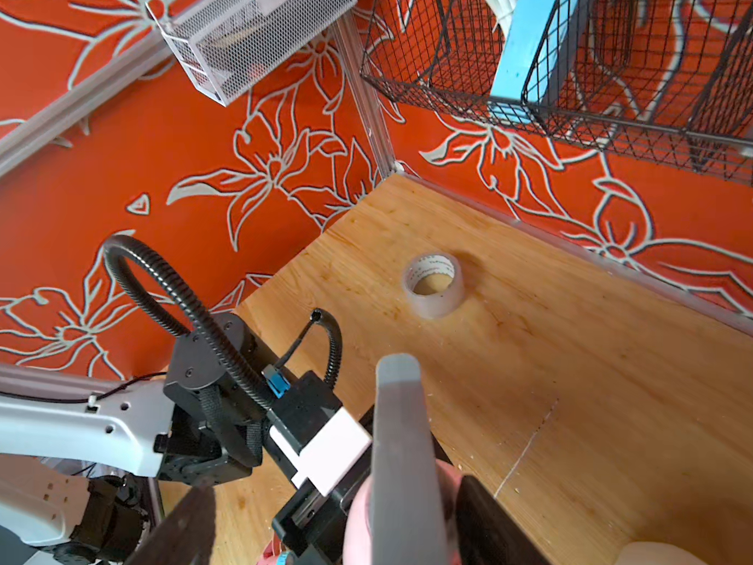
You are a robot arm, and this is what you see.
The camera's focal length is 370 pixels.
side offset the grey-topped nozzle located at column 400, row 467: Right: 15mm.
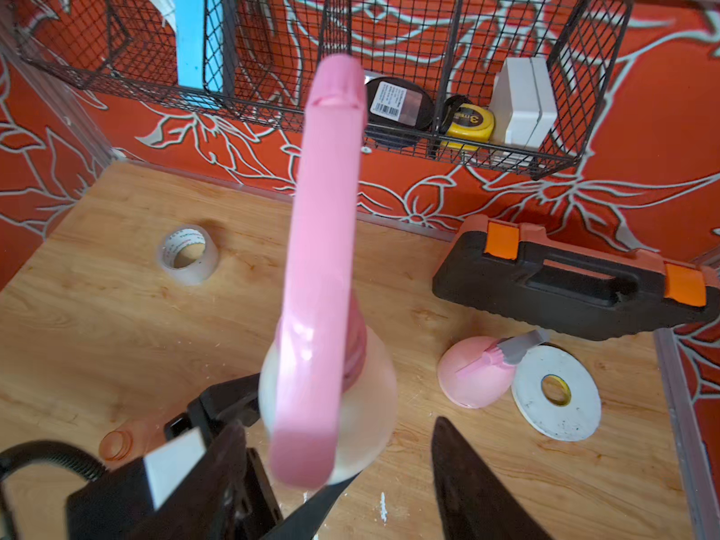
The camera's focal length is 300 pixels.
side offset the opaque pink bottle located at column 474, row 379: Right: 153mm.
